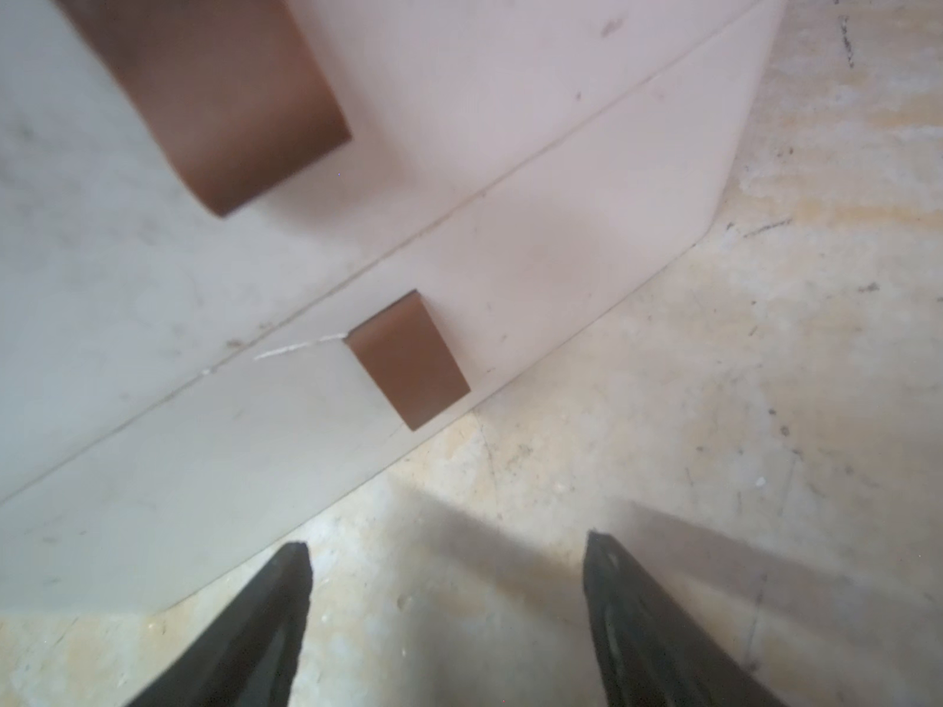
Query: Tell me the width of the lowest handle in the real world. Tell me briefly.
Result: Just about 0.020 m.
